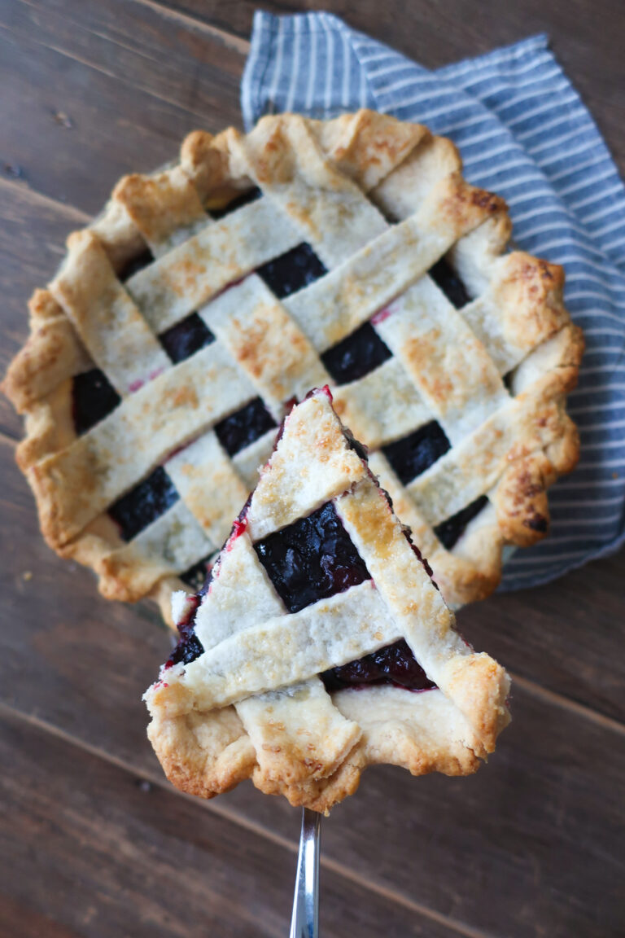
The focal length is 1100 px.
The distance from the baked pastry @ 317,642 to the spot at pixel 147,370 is 5.1 inches.
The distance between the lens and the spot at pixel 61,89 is 18.6 inches.
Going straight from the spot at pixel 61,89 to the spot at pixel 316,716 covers 11.5 inches.
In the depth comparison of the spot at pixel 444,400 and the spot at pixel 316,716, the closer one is the spot at pixel 316,716.
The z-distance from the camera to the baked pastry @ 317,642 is 13.5 inches.
